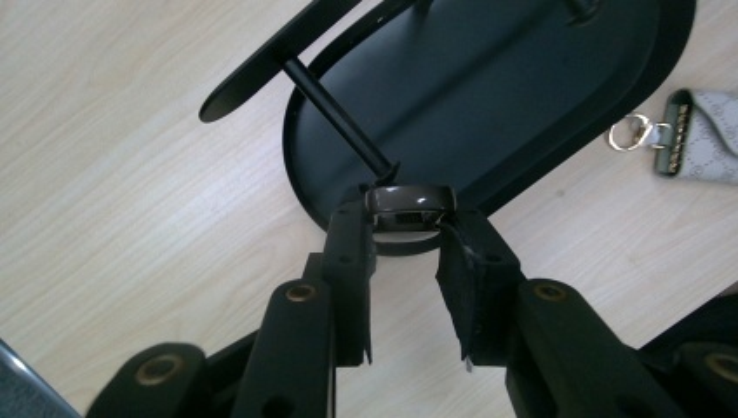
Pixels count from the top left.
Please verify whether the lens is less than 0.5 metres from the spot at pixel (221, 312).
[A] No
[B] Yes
B
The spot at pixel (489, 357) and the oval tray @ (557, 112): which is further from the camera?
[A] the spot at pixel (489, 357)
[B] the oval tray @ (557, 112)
B
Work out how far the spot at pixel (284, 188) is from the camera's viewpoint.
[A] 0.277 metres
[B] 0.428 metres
A
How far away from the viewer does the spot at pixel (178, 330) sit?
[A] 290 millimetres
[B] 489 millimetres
A
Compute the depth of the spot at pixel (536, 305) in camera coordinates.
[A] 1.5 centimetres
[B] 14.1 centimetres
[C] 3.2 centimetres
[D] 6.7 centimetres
D
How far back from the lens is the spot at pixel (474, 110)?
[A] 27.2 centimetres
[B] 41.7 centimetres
A
